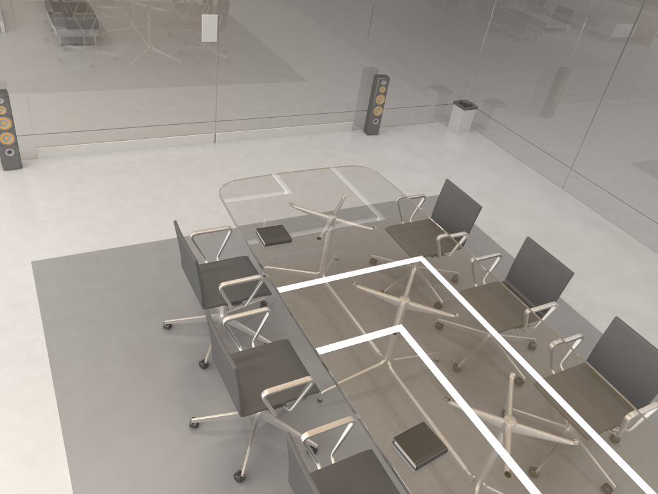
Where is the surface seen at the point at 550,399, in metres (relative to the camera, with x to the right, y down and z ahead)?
(1.10, 0.76, 2.83)

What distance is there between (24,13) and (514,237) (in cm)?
467

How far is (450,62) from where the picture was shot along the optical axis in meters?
7.00

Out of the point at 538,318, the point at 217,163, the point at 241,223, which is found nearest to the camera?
the point at 538,318

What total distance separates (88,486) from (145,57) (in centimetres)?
383

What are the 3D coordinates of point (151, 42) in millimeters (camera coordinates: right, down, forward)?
(-1619, -1865, 5210)

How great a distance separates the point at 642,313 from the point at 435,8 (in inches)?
155

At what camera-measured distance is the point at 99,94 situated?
526 centimetres

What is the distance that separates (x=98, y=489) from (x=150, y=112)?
12.3 feet

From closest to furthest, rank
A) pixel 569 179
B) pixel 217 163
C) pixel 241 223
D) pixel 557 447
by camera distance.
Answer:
1. pixel 557 447
2. pixel 241 223
3. pixel 217 163
4. pixel 569 179

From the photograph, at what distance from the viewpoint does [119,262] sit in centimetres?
431

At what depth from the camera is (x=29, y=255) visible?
4224 millimetres

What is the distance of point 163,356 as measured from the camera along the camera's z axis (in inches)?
143

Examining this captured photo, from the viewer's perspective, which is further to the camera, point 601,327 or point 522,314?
point 601,327

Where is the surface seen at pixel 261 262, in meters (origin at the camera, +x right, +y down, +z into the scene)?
(-0.40, 0.09, 3.38)

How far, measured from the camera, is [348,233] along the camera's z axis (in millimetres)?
3761

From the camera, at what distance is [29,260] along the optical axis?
4.18 m

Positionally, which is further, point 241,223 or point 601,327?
point 601,327

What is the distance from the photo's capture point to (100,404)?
3.28 m

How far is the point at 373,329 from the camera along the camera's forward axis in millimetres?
3056

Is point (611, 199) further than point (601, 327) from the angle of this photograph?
Yes

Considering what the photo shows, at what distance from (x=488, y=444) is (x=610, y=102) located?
4.46m

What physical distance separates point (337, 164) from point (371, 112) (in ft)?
3.21
